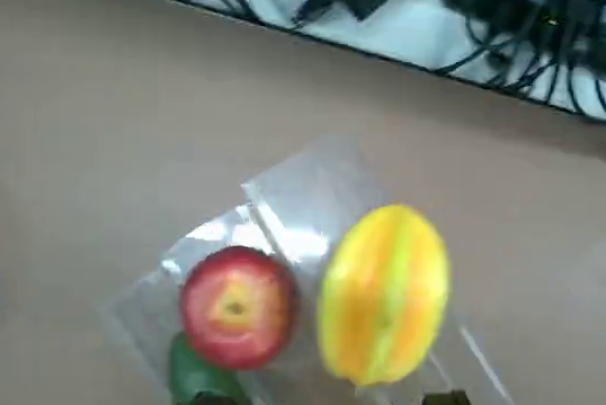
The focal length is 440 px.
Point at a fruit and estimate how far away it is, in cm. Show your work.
Location: (385, 285)
Edge pixels: (354, 383), (413, 208)
Span in the image = √((413 − 354)² + (383 − 208)²) = 185 px
Actual span ≈ 10.1 cm
Distance = focal length × actual span / span in the image = 440 × 10.1 / 185 = 24.0 cm
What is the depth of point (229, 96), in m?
0.414
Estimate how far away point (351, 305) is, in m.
0.225
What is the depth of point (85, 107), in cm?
39.3
